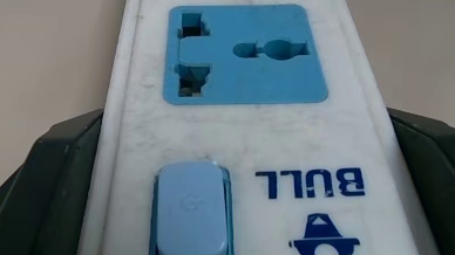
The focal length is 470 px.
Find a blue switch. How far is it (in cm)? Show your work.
Pixel: (191, 224)
Opposite edges: (153, 219), (230, 219)
Size in pixels = 230 - 153 = 77 px
Actual size ≈ 1.2 cm
Distance from the camera = focal length × actual size / size in pixels = 470 × 1.2 / 77 = 7.3 cm
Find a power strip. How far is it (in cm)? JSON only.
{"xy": [257, 225], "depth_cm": 7.2}
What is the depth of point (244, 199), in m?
0.075
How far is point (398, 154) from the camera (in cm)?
8.1
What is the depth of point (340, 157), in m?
0.081
